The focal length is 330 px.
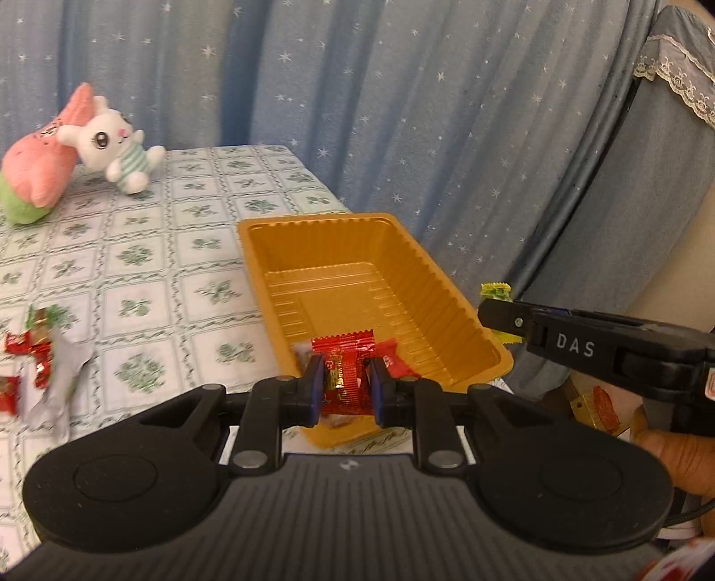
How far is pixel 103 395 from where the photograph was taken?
0.229m

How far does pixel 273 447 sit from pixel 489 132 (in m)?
1.080

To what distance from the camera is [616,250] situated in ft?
2.549

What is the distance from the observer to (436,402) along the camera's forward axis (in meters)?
0.086

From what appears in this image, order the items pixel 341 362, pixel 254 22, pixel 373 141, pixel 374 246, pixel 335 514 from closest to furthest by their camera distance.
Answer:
pixel 335 514
pixel 341 362
pixel 374 246
pixel 254 22
pixel 373 141

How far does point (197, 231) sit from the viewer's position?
1.384ft

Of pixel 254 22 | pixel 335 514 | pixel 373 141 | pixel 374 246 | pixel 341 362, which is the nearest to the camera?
pixel 335 514

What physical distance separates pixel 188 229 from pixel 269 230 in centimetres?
13.8

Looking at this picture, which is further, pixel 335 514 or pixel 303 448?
pixel 303 448

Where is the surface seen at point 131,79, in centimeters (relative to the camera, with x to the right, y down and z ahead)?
(-49.7, -46.5, 53.7)

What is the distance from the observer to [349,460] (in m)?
0.061

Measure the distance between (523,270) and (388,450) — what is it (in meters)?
1.097

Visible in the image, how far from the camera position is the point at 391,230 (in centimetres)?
43.3

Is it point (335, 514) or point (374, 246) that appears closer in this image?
point (335, 514)

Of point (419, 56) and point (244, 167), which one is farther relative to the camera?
point (419, 56)

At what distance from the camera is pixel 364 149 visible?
83.5 cm

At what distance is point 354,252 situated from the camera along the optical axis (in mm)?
444

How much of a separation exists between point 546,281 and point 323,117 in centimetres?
92.3

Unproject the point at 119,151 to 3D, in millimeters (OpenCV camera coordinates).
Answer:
(-357, -205, 401)

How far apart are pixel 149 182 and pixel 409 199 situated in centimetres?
67.4

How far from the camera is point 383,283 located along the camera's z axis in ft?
1.430

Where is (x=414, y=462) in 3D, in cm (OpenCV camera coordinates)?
(1.4, 3.7, 6.1)

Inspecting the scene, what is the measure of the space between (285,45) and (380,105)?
0.280m
